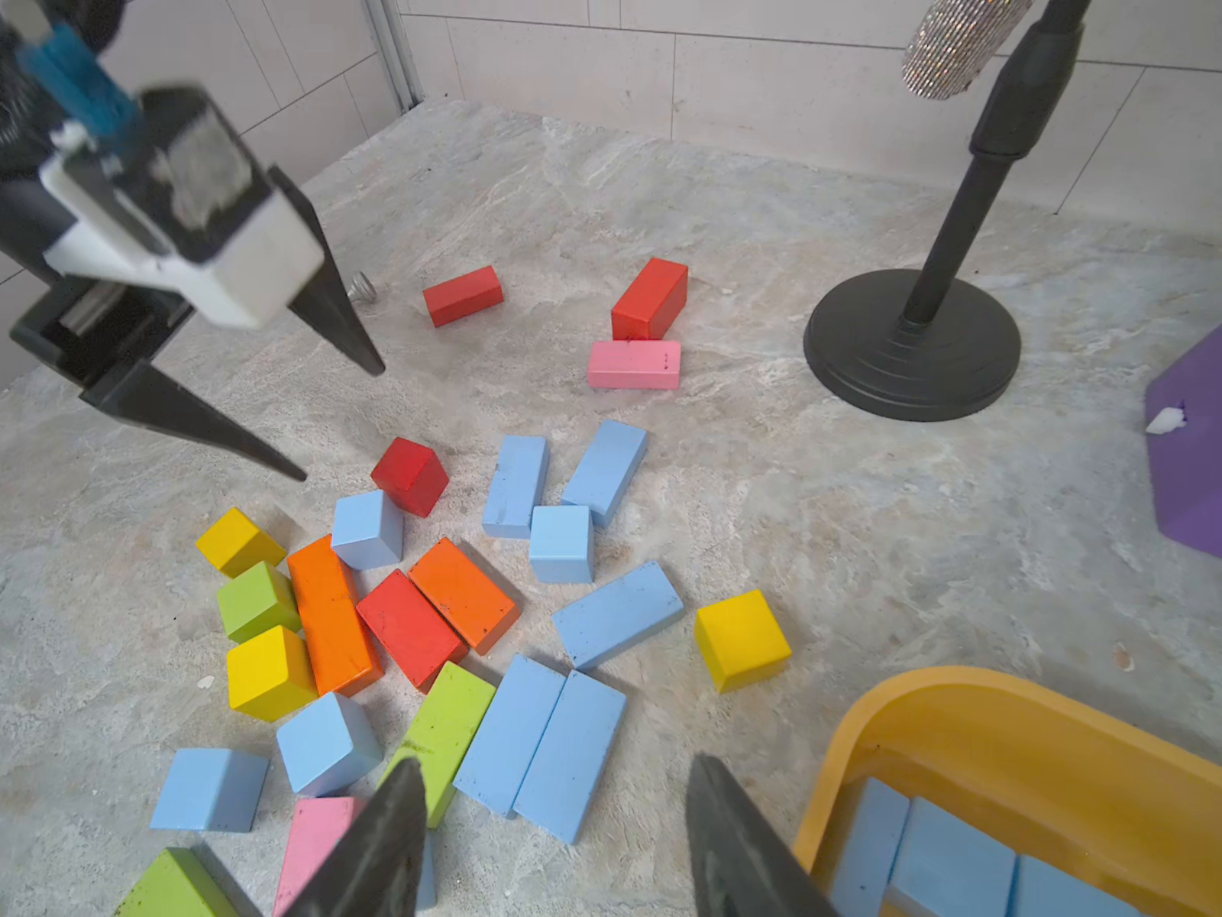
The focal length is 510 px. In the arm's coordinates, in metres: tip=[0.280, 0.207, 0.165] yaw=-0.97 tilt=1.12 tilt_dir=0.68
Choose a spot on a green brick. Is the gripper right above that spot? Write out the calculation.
Green brick: at (442, 738)
Where the gripper would land: (618, 849)
Error right in the image ≈ -0.078 m
Error up in the image ≈ 0.039 m
Image right, in the arm's axes = (cos(yaw), sin(yaw)) = (cos(-0.97), sin(-0.97)) = (0.565, -0.825)
Image up, in the arm's axes = (-sin(yaw), cos(yaw)) = (0.825, 0.565)
Move = error right · image right + error up · image up = -0.078 · (0.565, -0.825) + 0.039 · (0.825, 0.565) = (-0.012, 0.086) m
Goal = tip + move = (0.280, 0.207) + (-0.012, 0.086) = (0.268, 0.293) m
Length of the move = √((-0.012)² + 0.086²) = 0.087 m
Lined up (within 0.02 m)? 0.087 ≥ 0.02, so no
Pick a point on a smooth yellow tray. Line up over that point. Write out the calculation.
Smooth yellow tray: at (956, 682)
Where the gripper would land: (618, 849)
Error right in the image ≈ 0.119 m
Error up in the image ≈ 0.038 m
Image right, in the arm's axes = (cos(yaw), sin(yaw)) = (cos(-0.97), sin(-0.97)) = (0.565, -0.825)
Image up, in the arm's axes = (-sin(yaw), cos(yaw)) = (0.825, 0.565)
Move = error right · image right + error up · image up = 0.119 · (0.565, -0.825) + 0.038 · (0.825, 0.565) = (0.099, -0.077) m
Goal = tip + move = (0.280, 0.207) + (0.099, -0.077) = (0.379, 0.130) m
Length of the move = √(0.099² + (-0.077)²) = 0.125 m
Lined up before moving (within 0.02 m)? 0.125 ≥ 0.02, so no
